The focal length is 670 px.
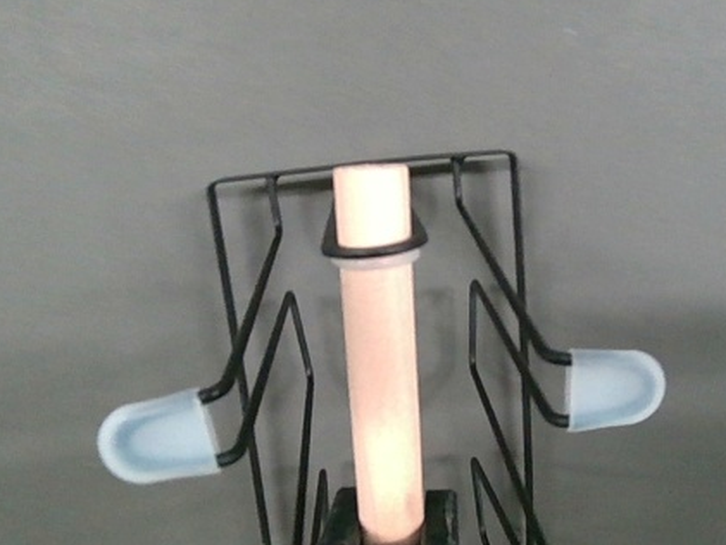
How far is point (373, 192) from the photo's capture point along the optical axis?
11.9 cm

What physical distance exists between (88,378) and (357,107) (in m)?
0.180

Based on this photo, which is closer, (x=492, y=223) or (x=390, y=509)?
(x=390, y=509)

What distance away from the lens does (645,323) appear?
31.7 cm

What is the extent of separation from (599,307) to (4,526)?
313 mm

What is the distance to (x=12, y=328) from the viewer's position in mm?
329

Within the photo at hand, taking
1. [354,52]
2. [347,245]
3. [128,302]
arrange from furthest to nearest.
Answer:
[128,302] → [354,52] → [347,245]

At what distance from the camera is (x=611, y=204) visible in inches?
12.20

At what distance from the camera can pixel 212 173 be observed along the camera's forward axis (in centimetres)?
31.6

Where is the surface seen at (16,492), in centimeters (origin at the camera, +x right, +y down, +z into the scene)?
(-16.8, 10.8, 34.1)

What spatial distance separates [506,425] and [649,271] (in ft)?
0.340

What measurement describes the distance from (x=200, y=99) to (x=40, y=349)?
140 millimetres

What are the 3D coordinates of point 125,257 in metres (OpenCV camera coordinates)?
(-0.109, -0.006, 0.323)

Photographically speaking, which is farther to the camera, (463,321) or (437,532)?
(463,321)

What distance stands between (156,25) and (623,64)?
0.210 m

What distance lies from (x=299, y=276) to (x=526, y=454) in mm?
143

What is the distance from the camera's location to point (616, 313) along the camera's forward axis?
0.317 metres

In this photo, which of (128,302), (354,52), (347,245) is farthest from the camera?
(128,302)

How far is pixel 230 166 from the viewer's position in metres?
0.315

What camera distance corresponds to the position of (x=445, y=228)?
0.314 meters

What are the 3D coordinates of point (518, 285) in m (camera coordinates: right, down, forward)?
(0.075, 0.006, 0.315)

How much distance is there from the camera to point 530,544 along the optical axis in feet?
1.080

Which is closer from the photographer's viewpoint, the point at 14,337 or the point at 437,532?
the point at 437,532
